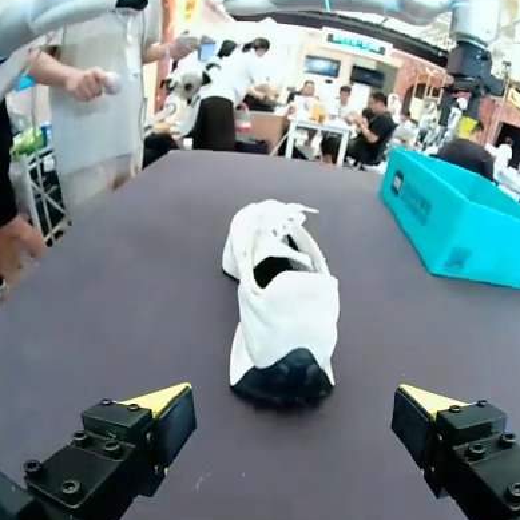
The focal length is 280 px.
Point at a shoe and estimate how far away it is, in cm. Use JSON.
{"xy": [284, 342], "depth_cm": 18.5}
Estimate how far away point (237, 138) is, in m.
2.29
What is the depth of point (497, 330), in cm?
34.2
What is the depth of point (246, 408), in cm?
21.9
